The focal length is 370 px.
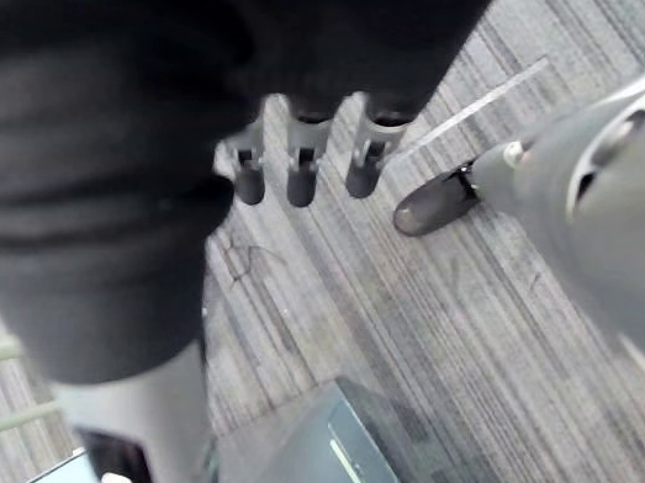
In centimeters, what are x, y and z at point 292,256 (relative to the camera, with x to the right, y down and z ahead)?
(-5.4, 2.7, 65.9)

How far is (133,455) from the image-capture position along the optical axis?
0.222 feet

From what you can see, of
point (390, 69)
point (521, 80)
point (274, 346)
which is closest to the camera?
point (390, 69)

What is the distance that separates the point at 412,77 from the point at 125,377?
0.287 ft

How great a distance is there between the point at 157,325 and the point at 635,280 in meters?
0.155

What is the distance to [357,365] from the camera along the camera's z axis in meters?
0.626

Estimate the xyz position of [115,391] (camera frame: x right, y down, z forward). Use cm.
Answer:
(-3.5, 2.6, 6.2)

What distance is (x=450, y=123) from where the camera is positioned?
586 mm

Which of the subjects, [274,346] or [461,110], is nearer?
[461,110]

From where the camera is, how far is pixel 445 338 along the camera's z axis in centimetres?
58.2

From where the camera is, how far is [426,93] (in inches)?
4.04

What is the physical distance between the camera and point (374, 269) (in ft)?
2.020

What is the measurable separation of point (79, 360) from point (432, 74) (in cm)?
9.5

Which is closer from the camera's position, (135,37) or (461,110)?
(135,37)

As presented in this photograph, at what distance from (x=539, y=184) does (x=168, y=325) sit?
0.662ft

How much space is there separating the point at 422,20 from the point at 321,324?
60.2 cm

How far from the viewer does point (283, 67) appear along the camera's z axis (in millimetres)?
72

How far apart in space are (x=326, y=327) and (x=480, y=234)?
28.3cm

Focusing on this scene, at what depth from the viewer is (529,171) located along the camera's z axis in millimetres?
224

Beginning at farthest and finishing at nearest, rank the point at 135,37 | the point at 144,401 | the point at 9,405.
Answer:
the point at 9,405
the point at 144,401
the point at 135,37

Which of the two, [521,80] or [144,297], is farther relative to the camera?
[521,80]

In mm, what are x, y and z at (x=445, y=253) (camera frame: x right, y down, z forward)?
(184, 18, 582)

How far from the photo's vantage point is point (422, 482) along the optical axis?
59.4cm
